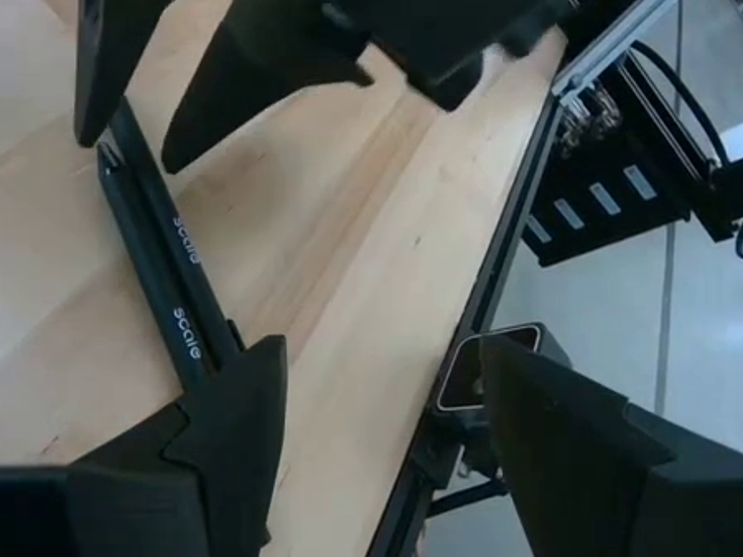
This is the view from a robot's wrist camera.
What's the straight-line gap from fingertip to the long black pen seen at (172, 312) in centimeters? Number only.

9.2

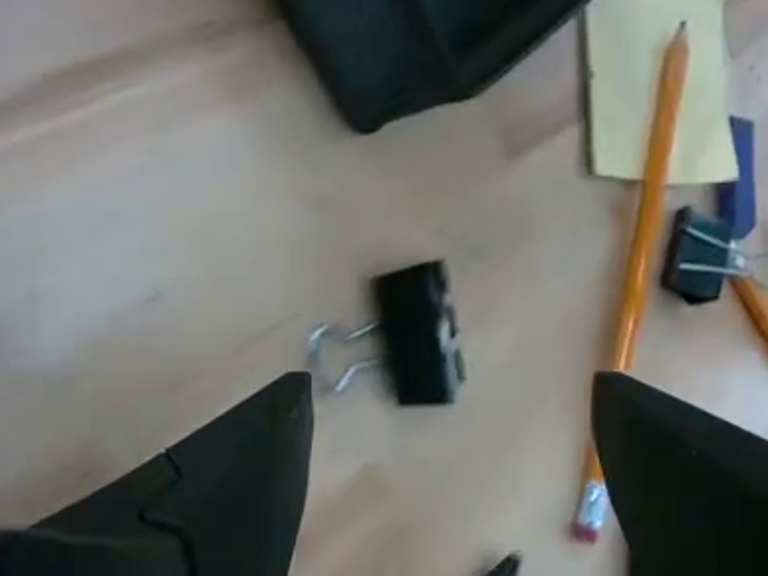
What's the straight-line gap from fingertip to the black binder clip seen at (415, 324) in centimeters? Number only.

4.6

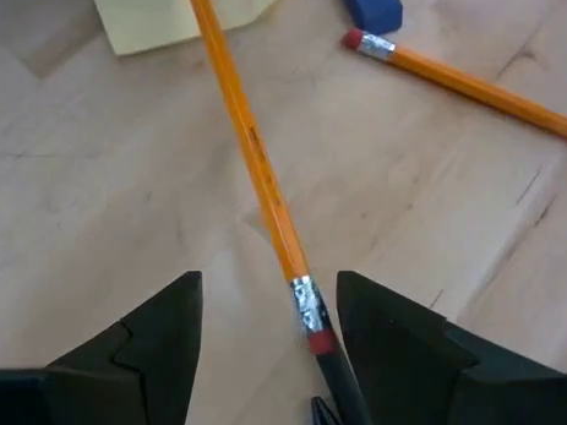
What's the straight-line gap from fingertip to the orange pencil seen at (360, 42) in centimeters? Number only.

11.7

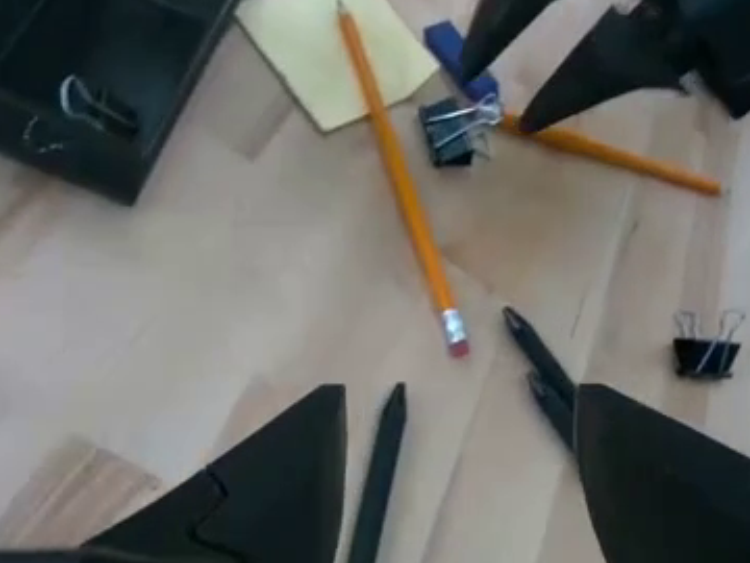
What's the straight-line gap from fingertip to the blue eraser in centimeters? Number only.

29.2

